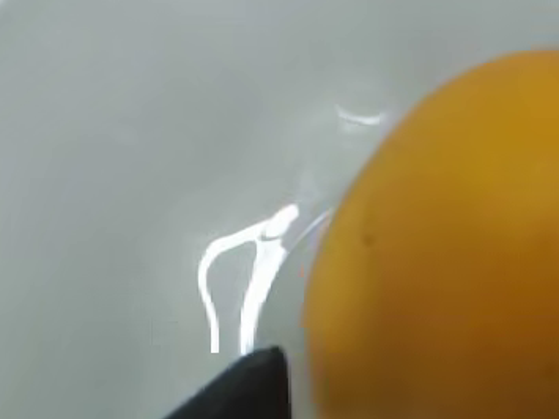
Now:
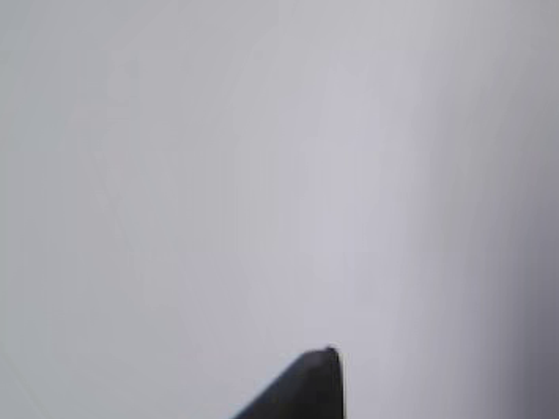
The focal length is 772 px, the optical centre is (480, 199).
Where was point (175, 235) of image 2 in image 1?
out of view
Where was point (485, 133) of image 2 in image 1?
out of view
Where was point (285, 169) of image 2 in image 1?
out of view
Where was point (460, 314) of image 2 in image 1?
out of view
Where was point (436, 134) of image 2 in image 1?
out of view
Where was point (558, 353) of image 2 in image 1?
out of view
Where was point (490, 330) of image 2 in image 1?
out of view
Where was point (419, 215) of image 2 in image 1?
out of view
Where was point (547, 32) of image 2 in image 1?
out of view
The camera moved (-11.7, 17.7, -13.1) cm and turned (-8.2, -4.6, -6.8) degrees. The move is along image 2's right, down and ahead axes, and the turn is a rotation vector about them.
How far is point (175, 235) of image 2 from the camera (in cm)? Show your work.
Match in image 1: out of view, so can't triangulate
Depth ≈ 33.2 cm
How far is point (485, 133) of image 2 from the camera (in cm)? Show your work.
Match in image 1: out of view, so can't triangulate
Depth ≈ 32.9 cm
